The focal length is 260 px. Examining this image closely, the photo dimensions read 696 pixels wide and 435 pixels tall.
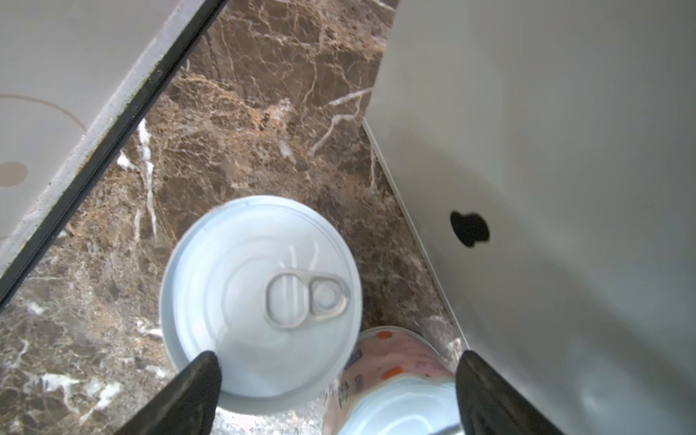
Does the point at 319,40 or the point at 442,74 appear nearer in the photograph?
the point at 442,74

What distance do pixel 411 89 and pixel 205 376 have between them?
0.117m

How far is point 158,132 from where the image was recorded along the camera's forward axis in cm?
16.1

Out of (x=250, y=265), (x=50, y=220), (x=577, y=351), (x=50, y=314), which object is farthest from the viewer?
(x=50, y=220)

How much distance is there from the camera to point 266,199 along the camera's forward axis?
100 mm

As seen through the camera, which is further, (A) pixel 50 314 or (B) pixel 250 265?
(A) pixel 50 314

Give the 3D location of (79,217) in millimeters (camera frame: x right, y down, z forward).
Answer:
(-163, 0, 153)

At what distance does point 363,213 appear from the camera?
0.545ft

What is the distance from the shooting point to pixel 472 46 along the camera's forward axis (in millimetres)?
66

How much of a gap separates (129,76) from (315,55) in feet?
0.516

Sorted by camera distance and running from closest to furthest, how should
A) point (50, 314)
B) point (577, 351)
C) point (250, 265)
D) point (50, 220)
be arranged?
point (577, 351), point (250, 265), point (50, 314), point (50, 220)

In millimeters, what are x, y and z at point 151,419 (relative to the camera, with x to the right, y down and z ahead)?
(-49, 46, 63)

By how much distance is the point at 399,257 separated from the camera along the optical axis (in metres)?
0.165

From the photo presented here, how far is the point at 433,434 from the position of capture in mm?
99

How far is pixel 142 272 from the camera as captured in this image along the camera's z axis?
0.153 m

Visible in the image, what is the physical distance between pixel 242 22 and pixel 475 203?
0.181m

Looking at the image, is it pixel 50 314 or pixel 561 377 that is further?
pixel 50 314

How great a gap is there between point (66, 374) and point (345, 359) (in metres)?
0.171

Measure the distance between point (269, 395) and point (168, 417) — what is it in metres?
0.038

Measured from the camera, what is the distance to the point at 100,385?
0.477ft

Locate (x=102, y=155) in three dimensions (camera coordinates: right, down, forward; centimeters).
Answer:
(-19.8, -4.7, 20.4)

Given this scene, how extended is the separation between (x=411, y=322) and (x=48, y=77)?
0.271 meters

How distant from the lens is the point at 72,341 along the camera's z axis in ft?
0.480
